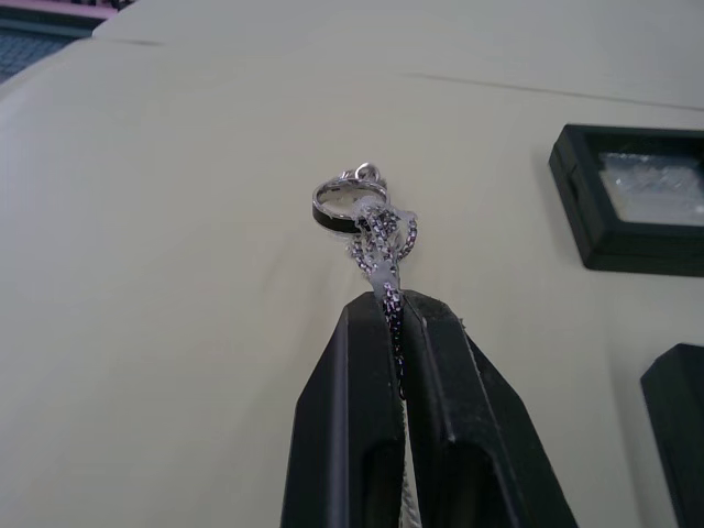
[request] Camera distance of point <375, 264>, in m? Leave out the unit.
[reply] 0.110
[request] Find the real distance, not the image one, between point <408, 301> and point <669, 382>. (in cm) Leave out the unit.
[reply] 8.7
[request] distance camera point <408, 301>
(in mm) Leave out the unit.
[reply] 87
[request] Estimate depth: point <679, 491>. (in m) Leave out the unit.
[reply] 0.110
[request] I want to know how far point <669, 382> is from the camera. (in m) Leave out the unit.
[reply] 0.119
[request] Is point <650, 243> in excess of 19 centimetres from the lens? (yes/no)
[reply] No
